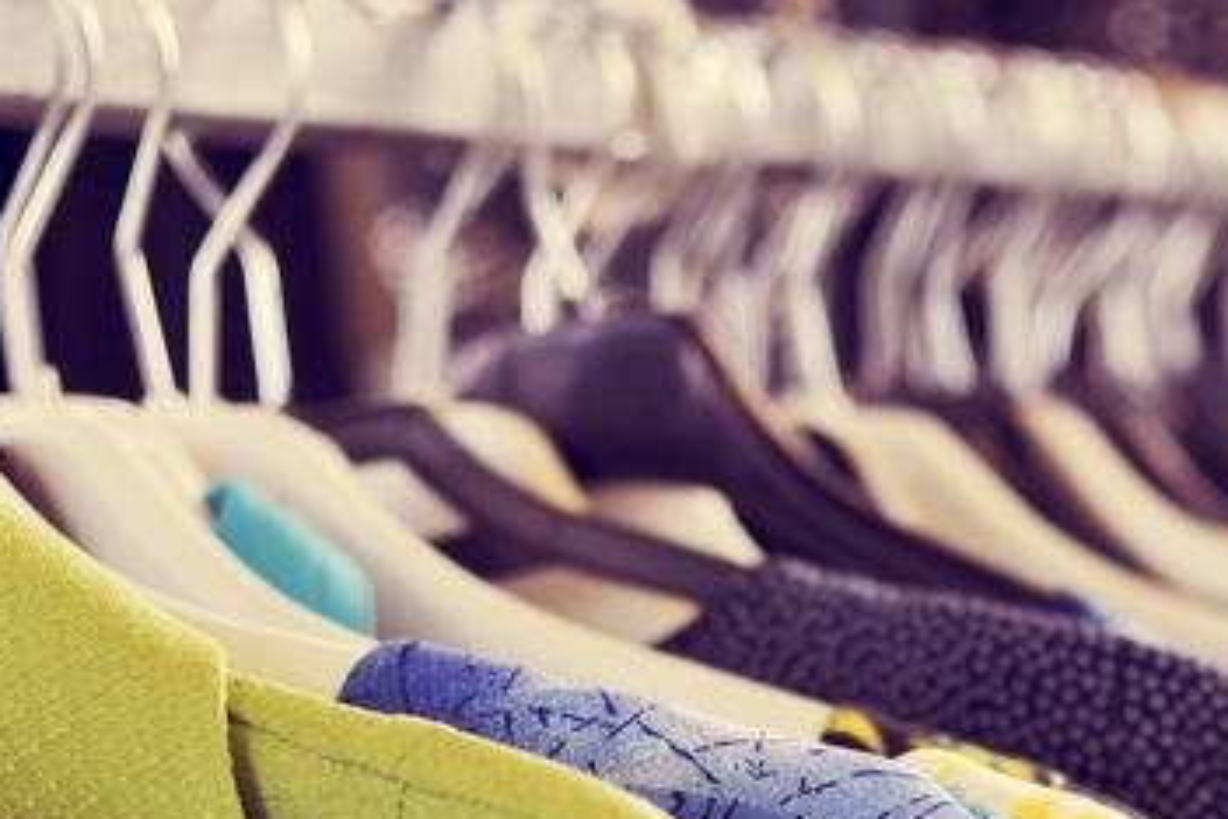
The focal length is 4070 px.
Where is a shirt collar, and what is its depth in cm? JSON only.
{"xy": [92, 733], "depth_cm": 91.3}
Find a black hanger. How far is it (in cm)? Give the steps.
Position in the image: (711, 446)
Edges: (502, 341), (1040, 600)
Size in the image = √((1040 − 502)² + (600 − 341)²) = 597 px
Real size ≈ 17.7 cm
Distance = focal length × real size ÷ size in the image = 4070 × 17.7 ÷ 597 = 120.7 cm
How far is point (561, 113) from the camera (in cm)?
125.1
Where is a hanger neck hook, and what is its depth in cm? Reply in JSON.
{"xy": [442, 232], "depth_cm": 124.9}
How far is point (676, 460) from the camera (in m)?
1.206
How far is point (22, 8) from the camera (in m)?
1.086
